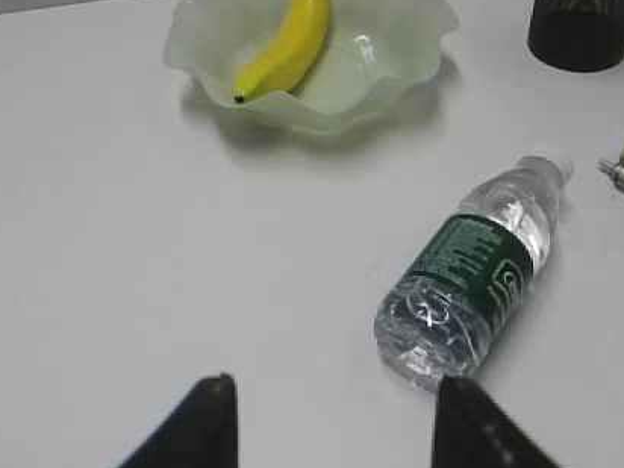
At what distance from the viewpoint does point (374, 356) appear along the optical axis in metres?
0.415

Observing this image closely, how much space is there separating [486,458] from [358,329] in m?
0.338

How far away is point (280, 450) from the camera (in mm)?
379

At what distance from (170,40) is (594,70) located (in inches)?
12.81

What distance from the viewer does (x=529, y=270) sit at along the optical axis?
1.321 feet

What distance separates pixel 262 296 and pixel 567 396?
17.9 cm

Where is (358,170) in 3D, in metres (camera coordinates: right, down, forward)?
(0.032, -0.044, 0.518)

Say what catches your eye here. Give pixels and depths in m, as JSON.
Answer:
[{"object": "banana", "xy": [291, 23], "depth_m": 0.576}]

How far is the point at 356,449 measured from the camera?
378 millimetres

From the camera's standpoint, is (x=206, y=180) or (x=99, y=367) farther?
(x=206, y=180)

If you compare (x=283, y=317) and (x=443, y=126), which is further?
(x=443, y=126)

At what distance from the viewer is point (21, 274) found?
467 millimetres

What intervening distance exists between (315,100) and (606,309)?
0.262m

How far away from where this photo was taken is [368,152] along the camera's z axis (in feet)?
1.735

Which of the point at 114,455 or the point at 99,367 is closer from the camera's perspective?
the point at 114,455

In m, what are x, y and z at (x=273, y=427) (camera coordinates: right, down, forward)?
(-0.020, 0.101, 0.388)

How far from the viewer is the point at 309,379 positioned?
1.333 feet

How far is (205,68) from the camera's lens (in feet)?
1.843
